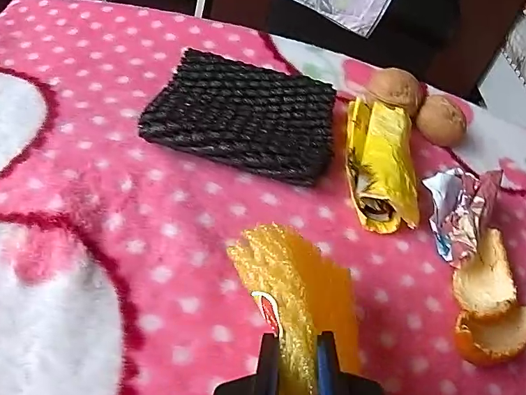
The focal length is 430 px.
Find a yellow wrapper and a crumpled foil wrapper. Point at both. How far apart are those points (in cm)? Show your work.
Yellow wrapper: at (380, 170), depth ≈ 21.0 cm
Crumpled foil wrapper: at (464, 205), depth ≈ 21.3 cm
Gap across the image ≈ 4.9 cm
Depth gap = 21.3 − 21.0 = 0.3 cm
Distance = √(gap across the image² + depth gap²) = √(4.9² + 0.3²) = 4.9 cm
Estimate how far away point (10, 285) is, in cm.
13.9
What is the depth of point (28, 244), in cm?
15.2
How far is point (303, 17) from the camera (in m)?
1.19
